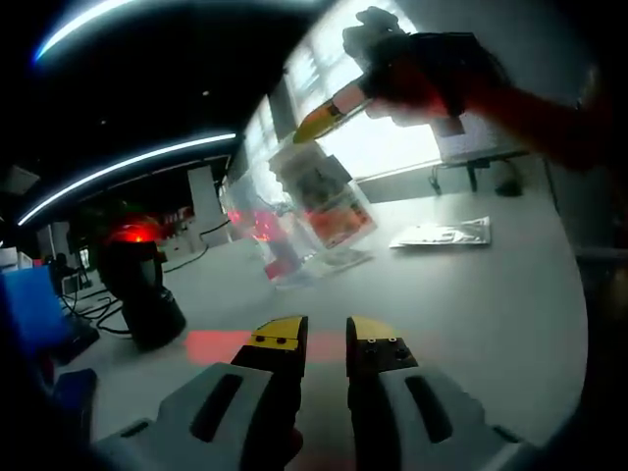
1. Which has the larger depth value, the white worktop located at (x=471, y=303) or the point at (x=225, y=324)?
The point at (x=225, y=324).
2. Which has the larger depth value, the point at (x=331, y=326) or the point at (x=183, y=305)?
The point at (x=183, y=305).
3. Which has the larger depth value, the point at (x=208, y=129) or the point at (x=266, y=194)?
The point at (x=208, y=129).
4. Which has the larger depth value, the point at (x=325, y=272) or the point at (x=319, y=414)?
The point at (x=325, y=272).
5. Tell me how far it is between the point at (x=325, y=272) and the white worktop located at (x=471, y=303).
0.231 m.
